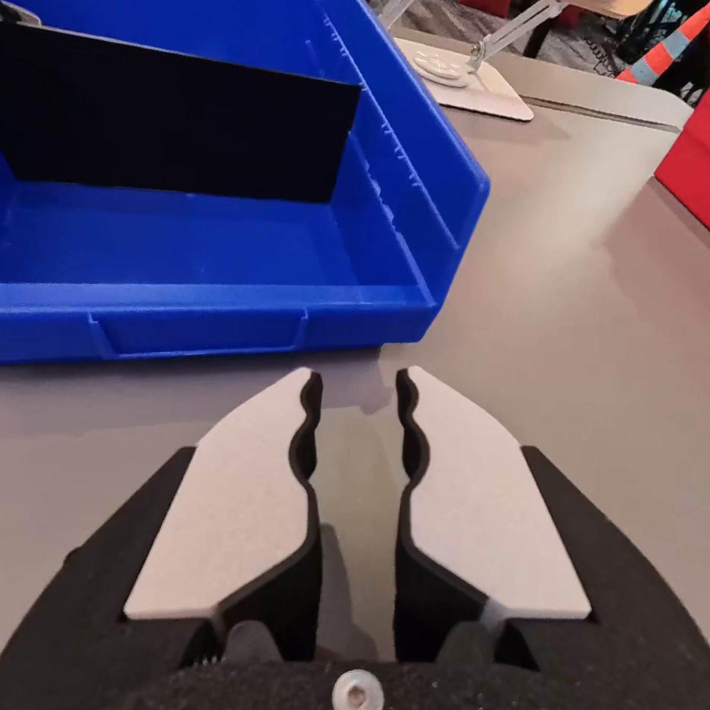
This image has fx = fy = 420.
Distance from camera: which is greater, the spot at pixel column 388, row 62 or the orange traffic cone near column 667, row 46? The orange traffic cone near column 667, row 46.
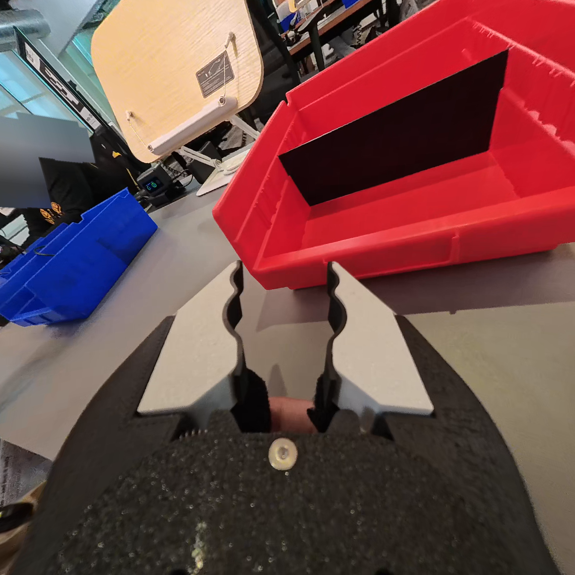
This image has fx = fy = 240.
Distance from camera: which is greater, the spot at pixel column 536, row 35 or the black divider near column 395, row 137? The black divider near column 395, row 137.
